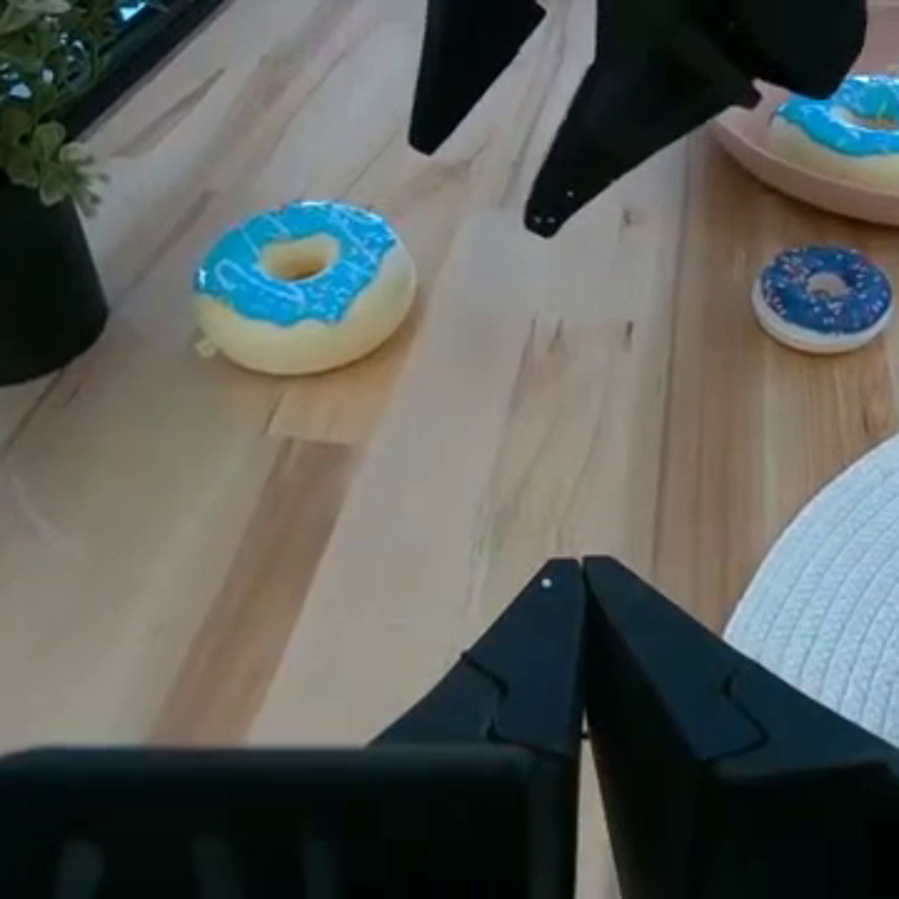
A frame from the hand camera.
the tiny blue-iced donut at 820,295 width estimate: 2 inches
